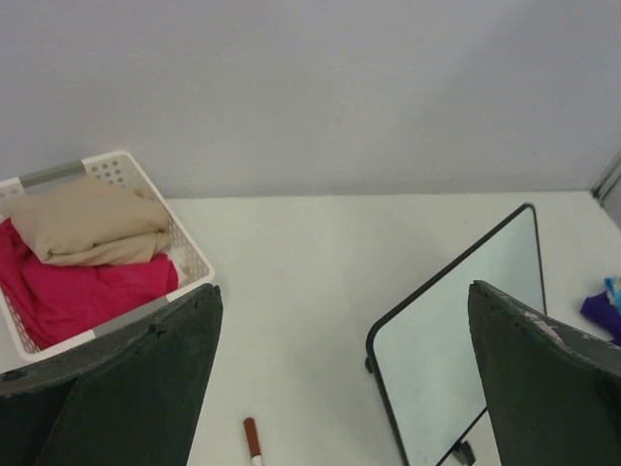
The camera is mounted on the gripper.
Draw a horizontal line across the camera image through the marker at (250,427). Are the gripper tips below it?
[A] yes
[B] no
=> B
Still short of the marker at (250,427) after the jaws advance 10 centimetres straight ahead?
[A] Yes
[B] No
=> B
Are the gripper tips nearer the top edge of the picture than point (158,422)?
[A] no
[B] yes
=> B
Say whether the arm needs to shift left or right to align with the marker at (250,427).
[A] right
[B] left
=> B
